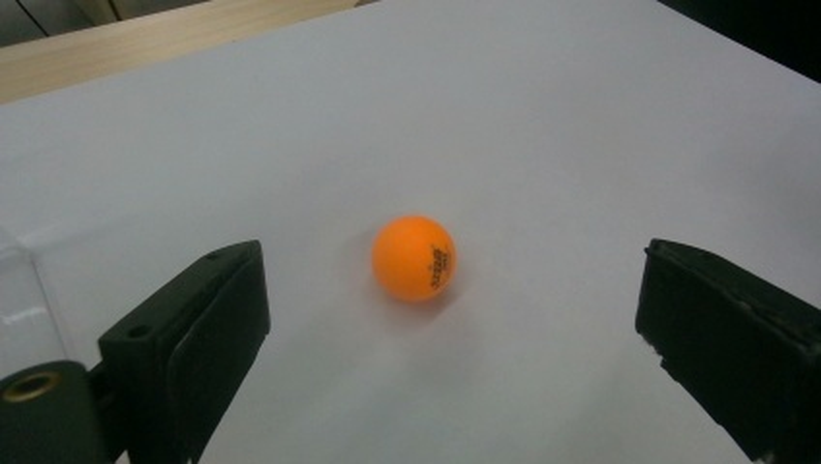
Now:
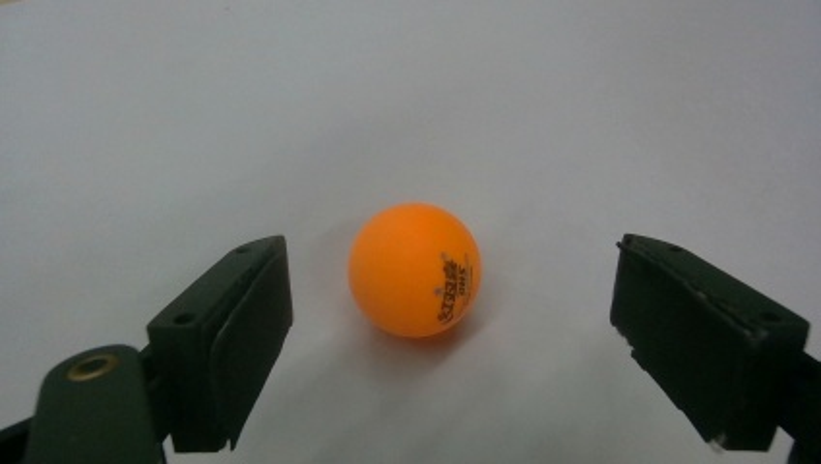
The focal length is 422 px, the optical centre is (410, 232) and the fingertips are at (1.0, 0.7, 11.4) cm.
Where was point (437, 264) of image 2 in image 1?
[429, 251]
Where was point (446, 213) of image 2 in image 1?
[430, 220]
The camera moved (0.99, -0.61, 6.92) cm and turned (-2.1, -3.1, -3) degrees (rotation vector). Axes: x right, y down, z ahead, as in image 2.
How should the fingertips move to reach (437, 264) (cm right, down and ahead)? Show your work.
Same point in image 1: (429, 251)
Lens distortion: small
With the camera's turn undone = (429, 251) rotated by (2.1, 3.1, 3) degrees = (451, 237)
Shift in y = 237 - 264 = -27 px
Pixels from centre = 237 - 232 = 5 px
Depth = (focal length × move down - pixels from centre × move ahead) / shift = (422 × (-0.61) - 5 × 6.92) / (-27) = (-257.42 - 34.6) / (-27) = -292.02 / (-27) = 10.8 cm
Right of the camera = (x - centre x) × depth / focal length = (437 - 410) × 10.8 / 422 = 0.7 cm
Down from the camera = (y - centre y) × depth / focal length = (264 - 232) × 10.8 / 422 = 0.8 cm
Offset = (right, down, depth) - fingertips = (0.7, 0.8, 10.8) - (1.0, 0.7, 11.4) = (-0.3, 0.1, -0.6) cm
Between the fingers? yes
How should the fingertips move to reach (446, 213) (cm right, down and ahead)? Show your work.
Same point in image 1: (430, 220)
Lens distortion: small
With the camera's turn undone = (430, 220) rotated by (2.1, 3.1, 3) degrees = (454, 206)
Shift in x = 454 - 446 = 8 px, too small to triangulate
Depth by eye ≈ 12.2 cm
Right of the camera = (x - centre x) × depth / focal length = (446 - 410) × 12.2 / 422 = 1.0 cm
Down from the camera = (y - centre y) × depth / focal length = (213 - 232) × 12.2 / 422 = -0.5 cm
Offset = (right, down, depth) - fingertips = (1.0, -0.5, 12.2) - (1.0, 0.7, 11.4) = (0.0, -1.2, 0.8) cm
Between the fingers? maybe
